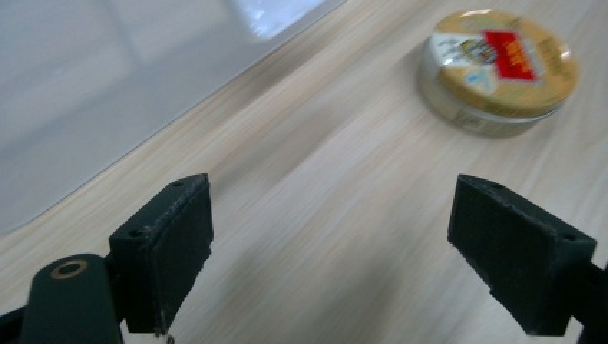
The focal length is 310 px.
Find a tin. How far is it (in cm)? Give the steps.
Pixel: (499, 70)
Edge pixels: (429, 40), (559, 106)
Size in pixels = √((559 - 429)² + (106 - 40)²) = 146 px
Physical size ≈ 6.5 cm
Depth = focal length × physical size / size in pixels = 310 × 6.5 / 146 = 13.8 cm
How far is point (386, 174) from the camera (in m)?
0.146
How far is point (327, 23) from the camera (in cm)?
19.6
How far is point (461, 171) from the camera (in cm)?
14.8
